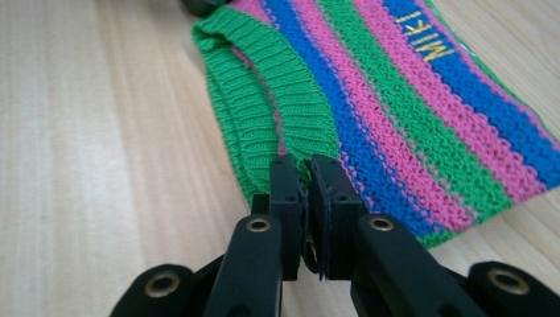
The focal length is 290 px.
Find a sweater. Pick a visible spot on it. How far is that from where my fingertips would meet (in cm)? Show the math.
Where the fingertips would meet: at (302, 175), depth ≈ 11.2 cm
Sweater: at (396, 99), depth ≈ 11.6 cm
Ahead = object depth - fingertip depth = 11.6 - 11.2 = 0.4 cm
Right of the fingertips ≈ 3.9 cm
Down from the fingertips ≈ -3.0 cm
Total distance = sqrt(ahead^2 + right^2 + down^2) = sqrt(0.4^2 + 3.9^2 + (-3.0)^2) = 4.9 cm
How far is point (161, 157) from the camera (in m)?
0.123
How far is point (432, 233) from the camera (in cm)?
8.8
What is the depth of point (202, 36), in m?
0.151
